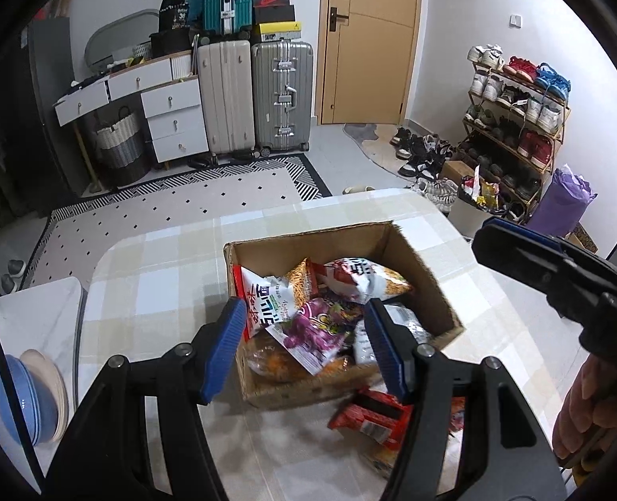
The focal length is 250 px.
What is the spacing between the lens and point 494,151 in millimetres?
1588

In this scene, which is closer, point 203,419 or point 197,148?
point 203,419

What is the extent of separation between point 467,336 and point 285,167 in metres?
1.678

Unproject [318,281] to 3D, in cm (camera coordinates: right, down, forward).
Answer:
(1.4, 4.5, 34.7)

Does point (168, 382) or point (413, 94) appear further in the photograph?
point (413, 94)

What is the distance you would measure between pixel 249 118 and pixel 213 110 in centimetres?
29.8

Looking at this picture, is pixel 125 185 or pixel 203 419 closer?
pixel 203 419

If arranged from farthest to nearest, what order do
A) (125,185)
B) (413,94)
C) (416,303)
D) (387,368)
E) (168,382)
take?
1. (413,94)
2. (125,185)
3. (416,303)
4. (387,368)
5. (168,382)

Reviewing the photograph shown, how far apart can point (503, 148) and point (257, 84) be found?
6.969 feet

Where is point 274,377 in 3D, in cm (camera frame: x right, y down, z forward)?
(-4.0, 15.2, 26.3)

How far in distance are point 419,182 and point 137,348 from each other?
6.342 feet

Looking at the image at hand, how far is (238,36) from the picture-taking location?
1.227 metres

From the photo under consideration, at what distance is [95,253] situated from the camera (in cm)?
111.6

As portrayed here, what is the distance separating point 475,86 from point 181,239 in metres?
2.385

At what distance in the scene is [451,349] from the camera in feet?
1.051

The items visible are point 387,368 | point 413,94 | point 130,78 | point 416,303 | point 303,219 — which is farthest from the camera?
point 413,94

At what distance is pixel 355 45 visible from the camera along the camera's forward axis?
184.4cm

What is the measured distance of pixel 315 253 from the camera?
0.351 metres

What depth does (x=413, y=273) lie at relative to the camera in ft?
1.006

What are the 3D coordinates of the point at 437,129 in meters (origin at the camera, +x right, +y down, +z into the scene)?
(1.563, -1.438, 2.390)

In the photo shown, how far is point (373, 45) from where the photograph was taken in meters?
1.867

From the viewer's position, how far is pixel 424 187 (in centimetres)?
164.1

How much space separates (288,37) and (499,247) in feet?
6.588
